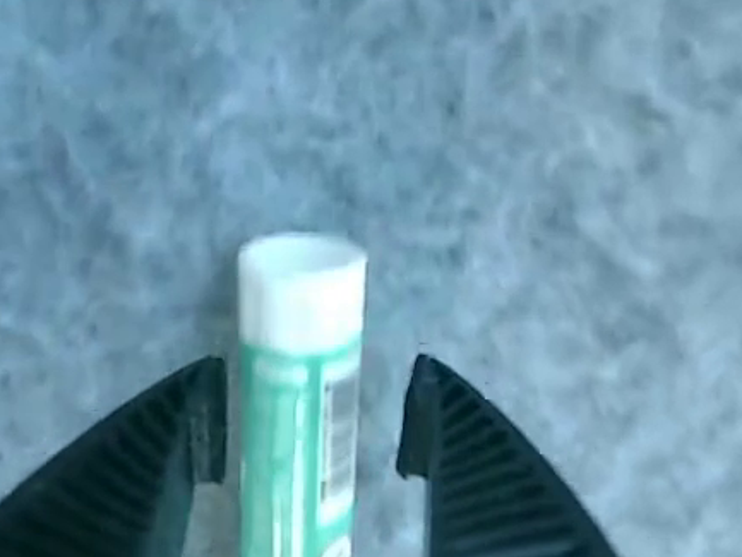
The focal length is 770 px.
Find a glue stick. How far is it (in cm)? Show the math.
Location: (300, 321)
Opposite edges: (240, 439), (355, 439)
Size in pixels = 355 − 240 = 115 px
Physical size ≈ 1.8 cm
Depth = focal length × physical size ÷ size in pixels = 770 × 1.8 ÷ 115 = 12.1 cm
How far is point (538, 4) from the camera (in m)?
0.122
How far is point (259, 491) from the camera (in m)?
0.118
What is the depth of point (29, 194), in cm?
13.1
